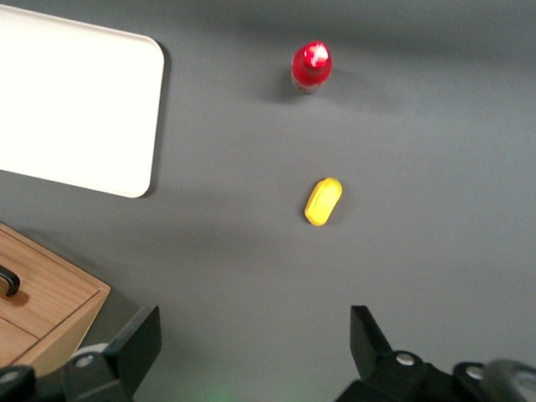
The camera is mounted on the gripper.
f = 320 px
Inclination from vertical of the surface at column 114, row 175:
89°
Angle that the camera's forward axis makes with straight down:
14°
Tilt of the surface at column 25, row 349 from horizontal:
89°
